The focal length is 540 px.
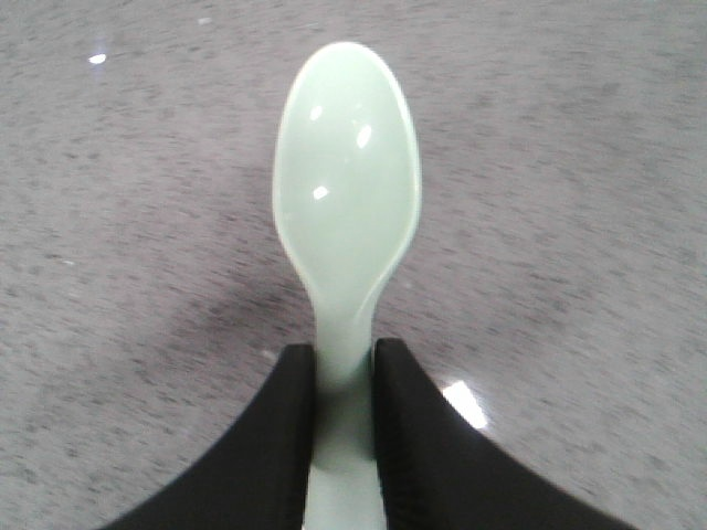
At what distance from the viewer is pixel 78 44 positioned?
0.29 metres

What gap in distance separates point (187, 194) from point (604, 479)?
23.6cm

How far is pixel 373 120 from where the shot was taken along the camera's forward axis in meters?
0.12

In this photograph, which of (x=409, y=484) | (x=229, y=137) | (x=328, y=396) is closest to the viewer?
(x=409, y=484)

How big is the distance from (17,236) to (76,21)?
118mm

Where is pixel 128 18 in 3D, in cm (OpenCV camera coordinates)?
(-11.2, -11.9, 29.2)

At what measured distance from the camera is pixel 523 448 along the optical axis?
0.25 m

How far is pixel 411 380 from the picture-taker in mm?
99

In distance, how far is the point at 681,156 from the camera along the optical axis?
282 millimetres

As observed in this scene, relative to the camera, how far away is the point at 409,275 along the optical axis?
0.27 m

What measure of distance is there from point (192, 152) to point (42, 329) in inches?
4.30

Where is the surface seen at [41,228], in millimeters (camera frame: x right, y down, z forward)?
(-145, -7, 267)

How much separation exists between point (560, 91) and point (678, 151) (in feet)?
0.22

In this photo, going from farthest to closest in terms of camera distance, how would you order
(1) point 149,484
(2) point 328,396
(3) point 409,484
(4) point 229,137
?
(4) point 229,137, (1) point 149,484, (2) point 328,396, (3) point 409,484

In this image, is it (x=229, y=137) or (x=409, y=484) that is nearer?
(x=409, y=484)

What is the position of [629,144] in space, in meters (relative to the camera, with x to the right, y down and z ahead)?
(0.147, -0.050, 0.283)

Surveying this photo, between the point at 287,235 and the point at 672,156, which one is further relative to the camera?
the point at 672,156

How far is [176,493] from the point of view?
66 mm

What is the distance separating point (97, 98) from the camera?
11.12 inches

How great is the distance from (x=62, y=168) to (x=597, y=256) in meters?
0.27

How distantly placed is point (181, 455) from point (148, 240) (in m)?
0.10

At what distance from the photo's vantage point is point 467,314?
0.26 metres

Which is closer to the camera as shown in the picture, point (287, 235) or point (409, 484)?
point (409, 484)
